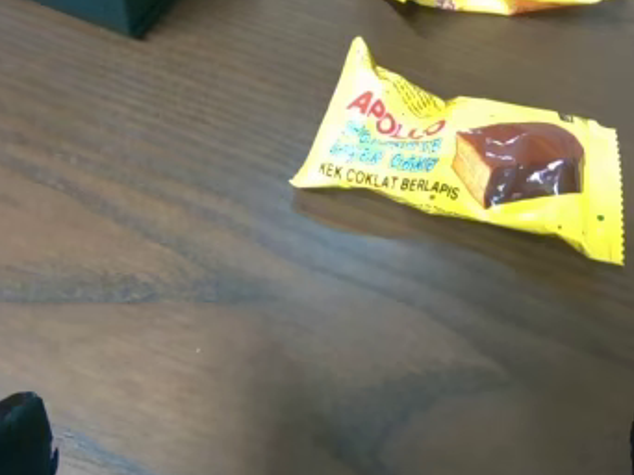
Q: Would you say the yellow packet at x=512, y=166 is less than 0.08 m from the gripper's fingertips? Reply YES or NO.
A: NO
